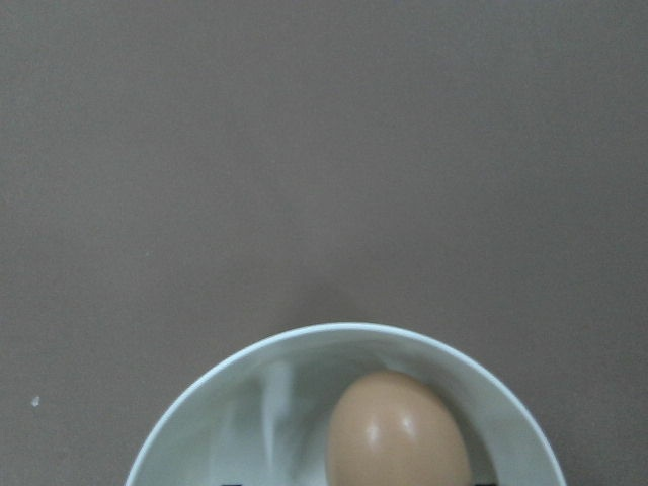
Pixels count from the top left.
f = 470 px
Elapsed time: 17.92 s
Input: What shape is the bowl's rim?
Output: The visible part of the rim is curved and looks round.
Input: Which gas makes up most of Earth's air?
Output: Nitrogen
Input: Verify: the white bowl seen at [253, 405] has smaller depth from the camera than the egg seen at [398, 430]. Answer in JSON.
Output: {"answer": false}
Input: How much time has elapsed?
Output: 17.92 s
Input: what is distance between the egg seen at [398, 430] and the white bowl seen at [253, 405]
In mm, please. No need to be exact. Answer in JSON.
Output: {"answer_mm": 50}
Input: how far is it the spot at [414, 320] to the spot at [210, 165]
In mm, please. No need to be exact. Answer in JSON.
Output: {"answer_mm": 98}
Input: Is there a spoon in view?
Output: No, there isn't.
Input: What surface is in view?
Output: It is a plain, dull grey-brown surface.
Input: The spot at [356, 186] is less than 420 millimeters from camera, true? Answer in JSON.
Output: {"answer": true}
